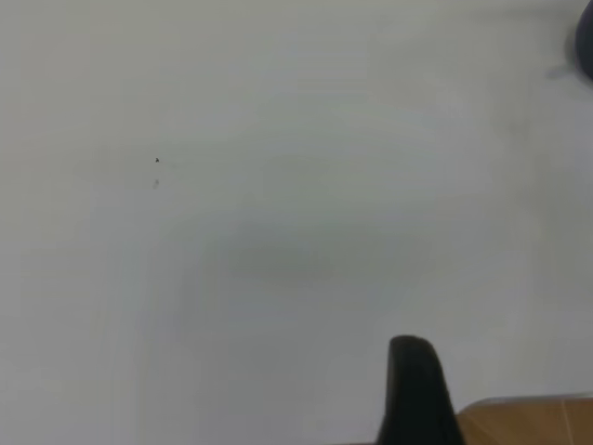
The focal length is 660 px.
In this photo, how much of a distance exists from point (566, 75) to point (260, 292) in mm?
325

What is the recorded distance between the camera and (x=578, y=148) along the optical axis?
0.542 m

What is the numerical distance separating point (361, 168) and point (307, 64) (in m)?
0.114

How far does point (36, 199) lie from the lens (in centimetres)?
53.0

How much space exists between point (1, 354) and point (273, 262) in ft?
0.668

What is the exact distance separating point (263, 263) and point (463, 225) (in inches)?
6.22

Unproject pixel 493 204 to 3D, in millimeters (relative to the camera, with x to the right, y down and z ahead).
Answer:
(155, -14, 521)

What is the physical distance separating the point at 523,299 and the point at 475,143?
13.7 centimetres

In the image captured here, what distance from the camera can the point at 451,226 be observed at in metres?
0.514

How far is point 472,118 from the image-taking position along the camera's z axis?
0.557 m

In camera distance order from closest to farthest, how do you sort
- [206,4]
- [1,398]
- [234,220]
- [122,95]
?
1. [1,398]
2. [234,220]
3. [122,95]
4. [206,4]

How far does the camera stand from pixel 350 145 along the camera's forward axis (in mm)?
548

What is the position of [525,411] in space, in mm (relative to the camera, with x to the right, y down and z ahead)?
(477, 396, 1381)

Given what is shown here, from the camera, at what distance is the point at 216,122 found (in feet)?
1.835

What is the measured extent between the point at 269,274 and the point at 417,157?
6.15 inches

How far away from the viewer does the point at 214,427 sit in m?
0.452

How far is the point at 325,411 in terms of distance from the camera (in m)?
0.454

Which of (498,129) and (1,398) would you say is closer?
(1,398)

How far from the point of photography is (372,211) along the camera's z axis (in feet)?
1.708

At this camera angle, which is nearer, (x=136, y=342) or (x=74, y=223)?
(x=136, y=342)

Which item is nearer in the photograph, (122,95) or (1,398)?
(1,398)

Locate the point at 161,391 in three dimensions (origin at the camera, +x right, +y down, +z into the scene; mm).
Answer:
(-94, 118, 463)

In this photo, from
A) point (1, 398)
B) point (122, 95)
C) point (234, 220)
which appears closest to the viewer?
point (1, 398)
